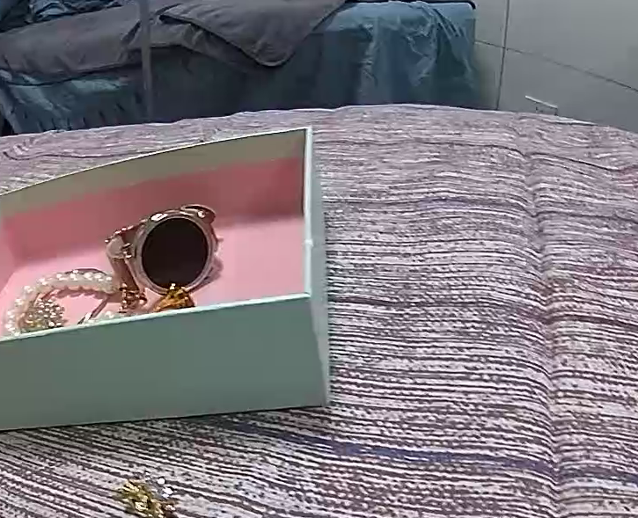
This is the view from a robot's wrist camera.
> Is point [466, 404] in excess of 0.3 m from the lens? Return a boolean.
False
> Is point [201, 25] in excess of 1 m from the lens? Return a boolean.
False
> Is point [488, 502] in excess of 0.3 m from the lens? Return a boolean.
False
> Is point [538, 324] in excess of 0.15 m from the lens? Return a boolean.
True
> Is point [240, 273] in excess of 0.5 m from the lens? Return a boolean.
False
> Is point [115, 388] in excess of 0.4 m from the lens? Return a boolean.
False
